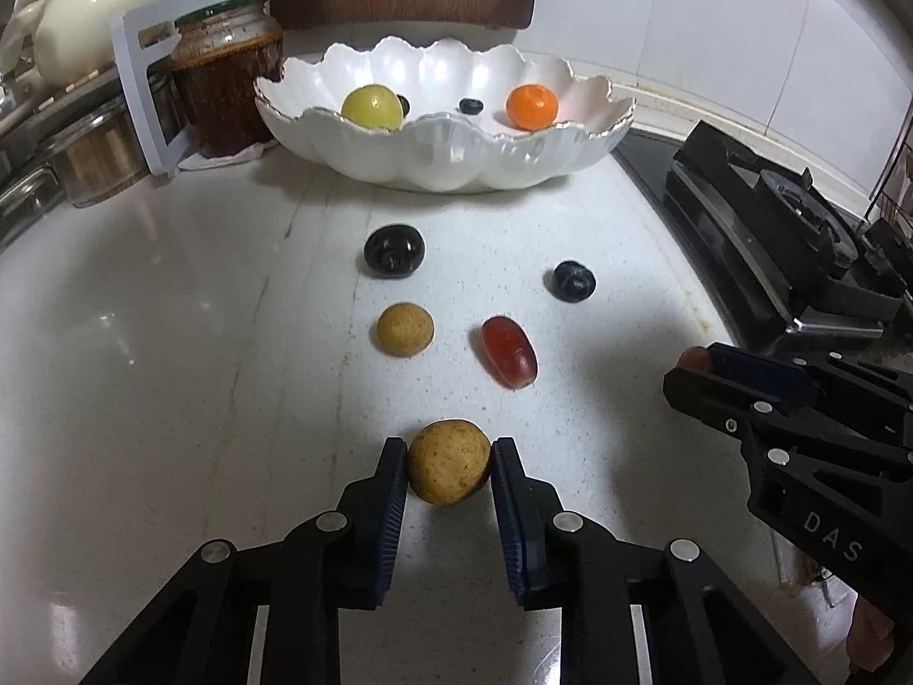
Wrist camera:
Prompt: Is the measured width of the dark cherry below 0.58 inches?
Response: no

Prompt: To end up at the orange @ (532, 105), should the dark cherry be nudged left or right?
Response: right

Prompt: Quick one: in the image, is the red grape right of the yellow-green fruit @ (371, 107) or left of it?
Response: right

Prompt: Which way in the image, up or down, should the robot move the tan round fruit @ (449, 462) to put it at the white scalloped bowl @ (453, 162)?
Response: up

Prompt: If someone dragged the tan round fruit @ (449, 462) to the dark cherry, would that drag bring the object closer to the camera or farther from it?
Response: farther

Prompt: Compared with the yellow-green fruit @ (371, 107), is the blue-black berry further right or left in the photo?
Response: right

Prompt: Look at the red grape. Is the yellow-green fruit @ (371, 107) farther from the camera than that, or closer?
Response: farther

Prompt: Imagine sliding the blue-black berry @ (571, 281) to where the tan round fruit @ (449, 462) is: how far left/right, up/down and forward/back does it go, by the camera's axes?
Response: left 2.3 inches, down 2.5 inches, back 2.9 inches

